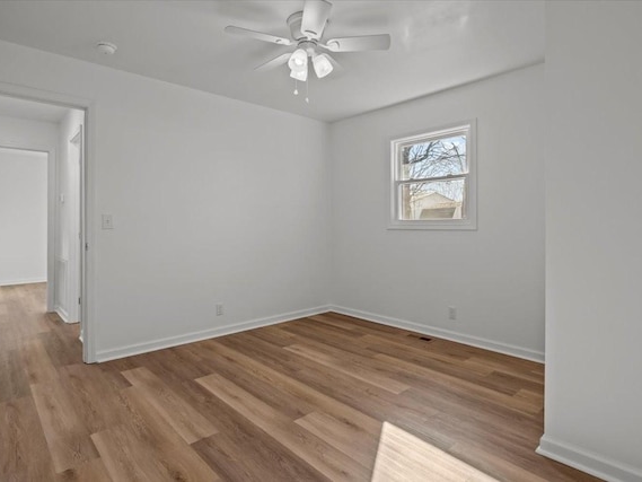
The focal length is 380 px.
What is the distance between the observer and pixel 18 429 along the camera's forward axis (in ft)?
6.74

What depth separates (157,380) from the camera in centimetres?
274

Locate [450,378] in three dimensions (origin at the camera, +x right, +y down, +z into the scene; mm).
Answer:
(963, 1025, 2856)

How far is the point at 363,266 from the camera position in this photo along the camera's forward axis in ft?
15.2

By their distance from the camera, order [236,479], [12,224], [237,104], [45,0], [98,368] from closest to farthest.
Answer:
[236,479]
[45,0]
[98,368]
[237,104]
[12,224]

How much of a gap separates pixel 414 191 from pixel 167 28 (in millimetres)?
2818

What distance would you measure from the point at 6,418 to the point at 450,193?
3.91m

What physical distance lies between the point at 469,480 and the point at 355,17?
2618 millimetres

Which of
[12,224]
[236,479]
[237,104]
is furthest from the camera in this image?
[12,224]

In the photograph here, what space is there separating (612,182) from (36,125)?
606 cm

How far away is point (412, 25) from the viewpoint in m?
2.52

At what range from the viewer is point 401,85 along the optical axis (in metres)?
3.57

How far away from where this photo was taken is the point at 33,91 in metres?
2.77

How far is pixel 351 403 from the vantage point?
2446 millimetres

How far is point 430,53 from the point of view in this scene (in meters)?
2.93

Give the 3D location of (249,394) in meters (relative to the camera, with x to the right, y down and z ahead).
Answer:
(-0.48, 1.04, 2.54)

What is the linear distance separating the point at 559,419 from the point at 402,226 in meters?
2.55

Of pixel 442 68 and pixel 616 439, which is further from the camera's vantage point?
pixel 442 68

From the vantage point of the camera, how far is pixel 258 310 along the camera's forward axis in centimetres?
426

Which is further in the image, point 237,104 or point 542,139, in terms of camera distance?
point 237,104

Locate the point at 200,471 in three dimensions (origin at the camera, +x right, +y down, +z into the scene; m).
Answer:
(-0.56, 1.07, 1.74)

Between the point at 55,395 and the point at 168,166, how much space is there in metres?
2.05

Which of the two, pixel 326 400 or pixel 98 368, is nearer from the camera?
pixel 326 400
